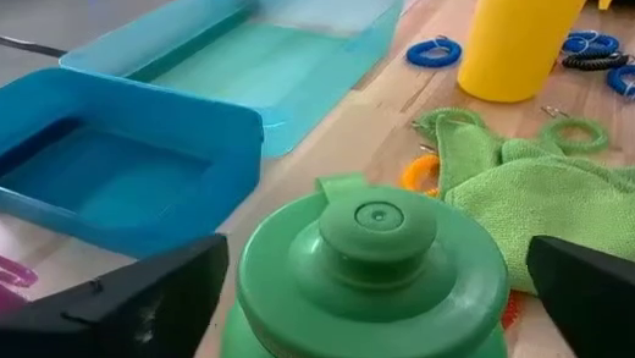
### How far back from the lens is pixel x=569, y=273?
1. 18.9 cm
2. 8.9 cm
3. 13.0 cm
2.

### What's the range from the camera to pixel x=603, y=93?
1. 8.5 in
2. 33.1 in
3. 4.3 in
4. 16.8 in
4.

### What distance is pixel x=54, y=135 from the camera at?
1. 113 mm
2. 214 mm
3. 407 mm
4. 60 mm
3.

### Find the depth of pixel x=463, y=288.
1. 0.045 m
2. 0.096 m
2.

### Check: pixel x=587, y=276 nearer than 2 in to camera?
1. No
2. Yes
1.

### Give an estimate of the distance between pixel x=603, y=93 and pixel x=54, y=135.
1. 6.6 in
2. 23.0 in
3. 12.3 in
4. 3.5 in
2.

